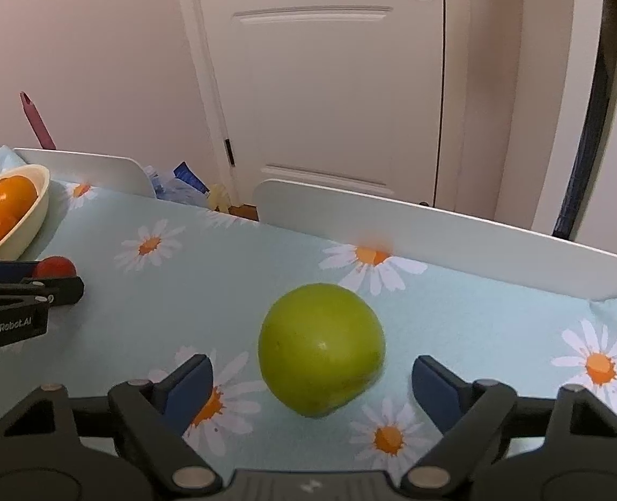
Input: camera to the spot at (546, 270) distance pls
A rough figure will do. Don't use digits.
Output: Eight inches
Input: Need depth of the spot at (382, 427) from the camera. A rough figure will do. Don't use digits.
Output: Six inches
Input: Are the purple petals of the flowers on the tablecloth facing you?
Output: The petals are white, not purple.
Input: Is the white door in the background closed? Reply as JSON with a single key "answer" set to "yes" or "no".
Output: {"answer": "yes"}
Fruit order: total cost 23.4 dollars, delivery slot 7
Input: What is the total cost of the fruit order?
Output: 23.4 dollars
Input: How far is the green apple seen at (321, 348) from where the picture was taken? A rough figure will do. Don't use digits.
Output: Six inches
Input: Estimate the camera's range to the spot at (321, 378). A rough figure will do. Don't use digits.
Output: Six inches
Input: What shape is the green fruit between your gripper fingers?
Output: Round, like a ball
